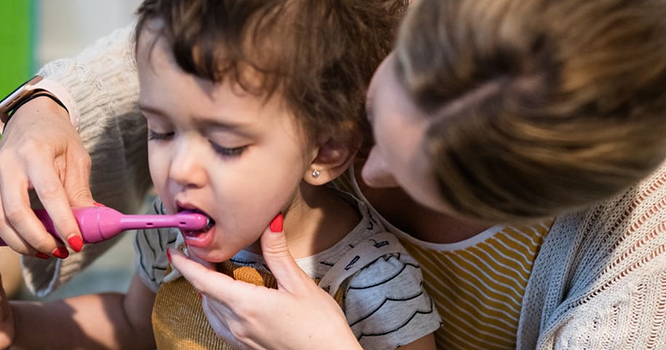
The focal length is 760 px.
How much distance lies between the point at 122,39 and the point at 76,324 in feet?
1.30

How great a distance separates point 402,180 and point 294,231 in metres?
0.25

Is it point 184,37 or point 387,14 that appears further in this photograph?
point 387,14

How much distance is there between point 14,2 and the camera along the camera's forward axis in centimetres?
212

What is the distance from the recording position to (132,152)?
1.06 m

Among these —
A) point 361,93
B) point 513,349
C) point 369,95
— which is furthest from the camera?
point 513,349

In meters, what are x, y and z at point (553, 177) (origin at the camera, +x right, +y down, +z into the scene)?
(0.16, 0.00, 0.54)

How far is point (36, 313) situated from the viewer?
1.01m

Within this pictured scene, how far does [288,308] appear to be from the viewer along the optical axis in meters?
0.72

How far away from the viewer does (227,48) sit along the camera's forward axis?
2.12 feet

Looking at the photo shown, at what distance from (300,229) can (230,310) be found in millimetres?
132

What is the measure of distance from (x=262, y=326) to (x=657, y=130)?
1.28 ft

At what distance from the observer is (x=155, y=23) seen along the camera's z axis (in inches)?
27.0

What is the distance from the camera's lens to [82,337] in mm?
1033

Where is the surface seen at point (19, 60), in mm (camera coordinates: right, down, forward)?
(-902, -329, 2163)

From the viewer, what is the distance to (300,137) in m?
0.70

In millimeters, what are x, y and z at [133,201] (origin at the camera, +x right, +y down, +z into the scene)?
(-296, 39, 1119)

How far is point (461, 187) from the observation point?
0.57 meters

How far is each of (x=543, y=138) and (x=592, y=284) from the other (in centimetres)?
31

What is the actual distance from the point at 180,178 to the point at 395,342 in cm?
29

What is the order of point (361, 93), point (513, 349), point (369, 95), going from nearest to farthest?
point (369, 95)
point (361, 93)
point (513, 349)

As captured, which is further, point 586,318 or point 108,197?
point 108,197

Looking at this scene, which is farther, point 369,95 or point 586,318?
point 586,318
